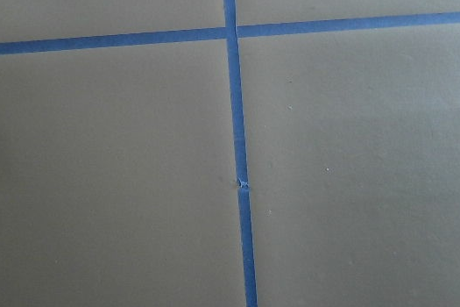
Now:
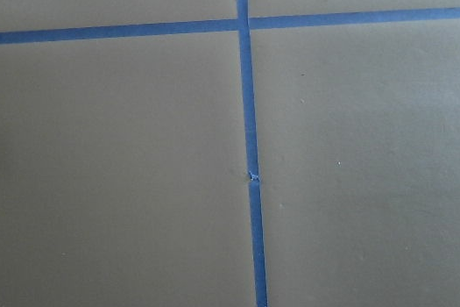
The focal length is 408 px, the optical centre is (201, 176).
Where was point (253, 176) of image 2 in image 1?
[242, 183]
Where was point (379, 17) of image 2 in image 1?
[367, 24]
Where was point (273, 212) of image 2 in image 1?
[263, 218]
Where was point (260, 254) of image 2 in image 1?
[250, 260]
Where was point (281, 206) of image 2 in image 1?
[270, 212]
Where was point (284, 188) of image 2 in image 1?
[273, 194]
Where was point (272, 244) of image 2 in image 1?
[261, 249]
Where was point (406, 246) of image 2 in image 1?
[394, 251]
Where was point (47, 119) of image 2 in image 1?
[39, 128]
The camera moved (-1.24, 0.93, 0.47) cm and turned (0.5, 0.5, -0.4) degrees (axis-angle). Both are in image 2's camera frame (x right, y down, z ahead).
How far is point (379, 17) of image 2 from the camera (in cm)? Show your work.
Same point in image 1: (367, 24)
Lens distortion: small
Without the rotation = (367, 24) rotated by (-0.5, -0.5, 0.4) degrees = (363, 30)
Shift in x = 363 − 379 = -16 px
Pixels from centre = 363 − 201 = 162 px
Depth = (focal length × move right − pixels from centre × move ahead) ÷ shift = (408 × (-1.24) − 162 × 0.47) ÷ (-16) = (-505.92 − 76.14) ÷ (-16) = -582.06 ÷ (-16) = 36.4 cm
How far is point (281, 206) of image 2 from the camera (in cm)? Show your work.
Same point in image 1: (270, 212)
Lens distortion: small
Without the rotation = (270, 212) rotated by (-0.5, -0.5, 0.4) degrees = (266, 216)
Shift in x = 266 − 281 = -15 px
Pixels from centre = 266 − 201 = 65 px
Depth = (focal length × move right − pixels from centre × move ahead) ÷ shift = (408 × (-1.24) − 65 × 0.47) ÷ (-15) = (-505.92 − 30.55) ÷ (-15) = -536.47 ÷ (-15) = 35.8 cm
